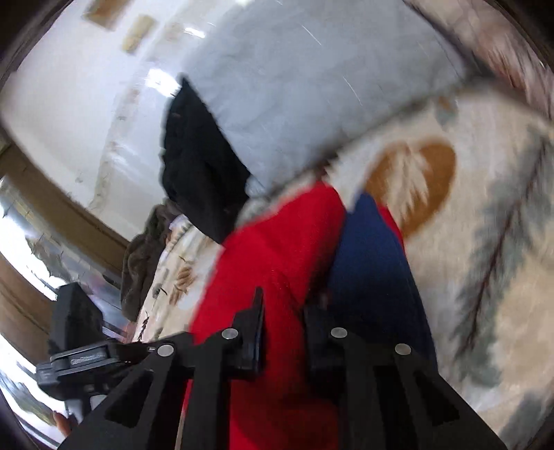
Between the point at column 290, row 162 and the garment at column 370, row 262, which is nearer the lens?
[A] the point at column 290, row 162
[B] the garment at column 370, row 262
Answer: [B] the garment at column 370, row 262
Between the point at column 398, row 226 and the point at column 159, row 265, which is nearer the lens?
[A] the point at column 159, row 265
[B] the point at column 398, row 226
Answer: [B] the point at column 398, row 226
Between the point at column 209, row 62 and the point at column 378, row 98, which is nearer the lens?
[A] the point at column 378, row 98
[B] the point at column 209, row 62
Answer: [A] the point at column 378, row 98
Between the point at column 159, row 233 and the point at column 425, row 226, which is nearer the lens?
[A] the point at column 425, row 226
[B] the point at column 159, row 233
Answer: [A] the point at column 425, row 226
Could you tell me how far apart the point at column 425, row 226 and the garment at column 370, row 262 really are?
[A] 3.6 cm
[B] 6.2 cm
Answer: [B] 6.2 cm
